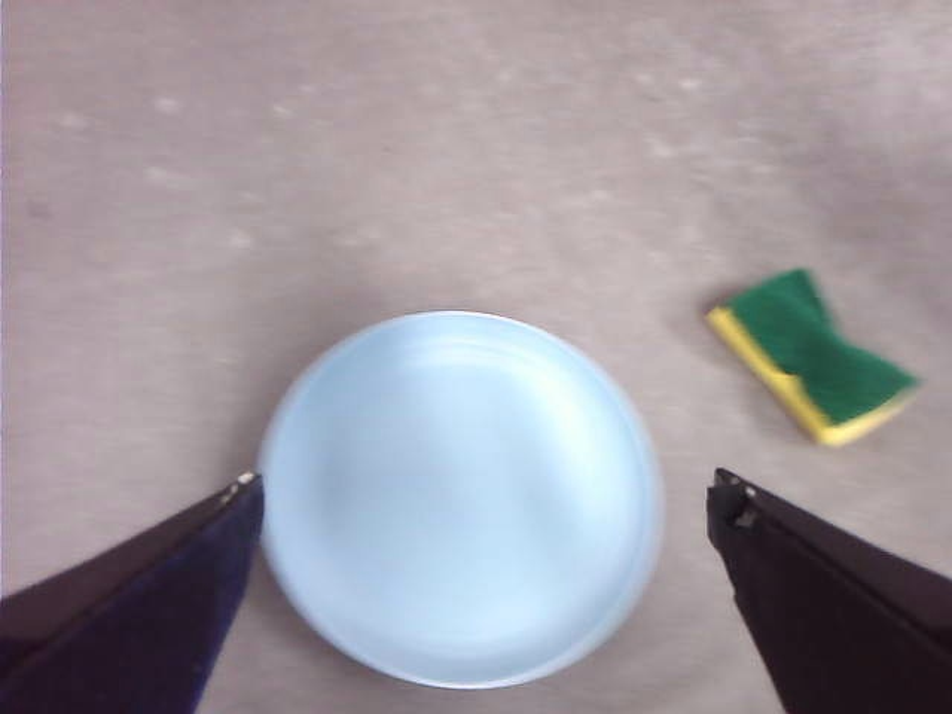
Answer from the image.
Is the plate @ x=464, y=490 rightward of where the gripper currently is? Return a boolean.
False
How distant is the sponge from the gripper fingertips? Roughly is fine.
~0.33 m
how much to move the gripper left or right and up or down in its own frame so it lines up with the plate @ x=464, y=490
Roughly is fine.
Left: 0.01 m, down: 0.12 m
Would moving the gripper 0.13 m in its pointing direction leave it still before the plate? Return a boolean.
True
